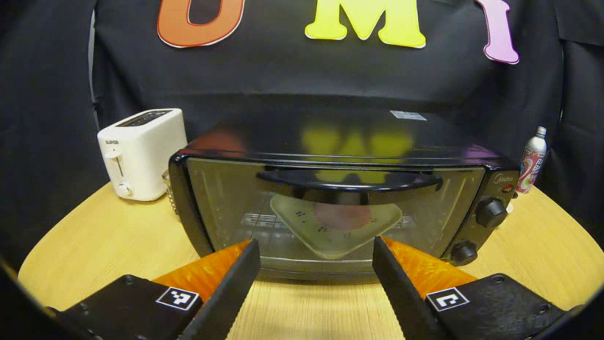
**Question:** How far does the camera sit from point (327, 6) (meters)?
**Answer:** ~0.435 m

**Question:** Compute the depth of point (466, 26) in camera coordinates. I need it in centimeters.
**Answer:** ~41.4 cm

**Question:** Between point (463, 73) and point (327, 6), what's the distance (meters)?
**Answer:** ~0.422 m

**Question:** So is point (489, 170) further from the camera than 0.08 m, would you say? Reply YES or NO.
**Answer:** YES

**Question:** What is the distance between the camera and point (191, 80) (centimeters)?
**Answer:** ~52.8 cm

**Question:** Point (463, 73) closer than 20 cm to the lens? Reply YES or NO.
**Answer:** NO

